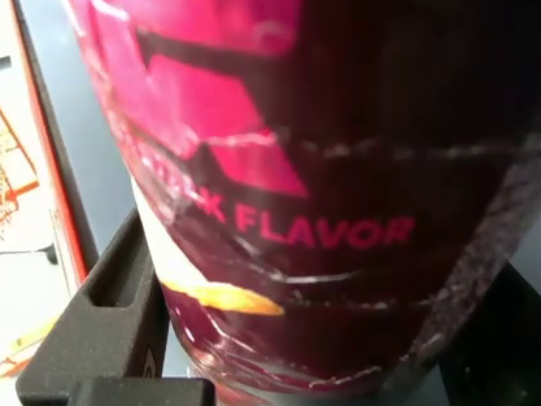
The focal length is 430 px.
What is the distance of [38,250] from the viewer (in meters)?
1.373

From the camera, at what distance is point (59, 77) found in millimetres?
371

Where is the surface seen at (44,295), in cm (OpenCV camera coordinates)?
(-70.2, 28.5, 129.9)

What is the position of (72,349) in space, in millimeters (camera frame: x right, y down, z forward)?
(-34, 25, 73)

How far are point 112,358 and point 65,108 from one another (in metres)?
0.315

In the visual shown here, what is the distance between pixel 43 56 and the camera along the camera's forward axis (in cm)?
40.0

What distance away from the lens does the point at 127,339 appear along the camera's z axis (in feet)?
0.247

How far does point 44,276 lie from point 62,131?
121.3 centimetres

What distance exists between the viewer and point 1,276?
52.48 inches

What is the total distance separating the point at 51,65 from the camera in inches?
15.16

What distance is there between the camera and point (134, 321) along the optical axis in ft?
0.257

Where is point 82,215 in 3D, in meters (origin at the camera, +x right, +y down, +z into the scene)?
(-0.118, 0.008, 0.263)

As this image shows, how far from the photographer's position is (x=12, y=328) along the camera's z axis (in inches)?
50.39

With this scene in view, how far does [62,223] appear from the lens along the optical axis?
0.256 m
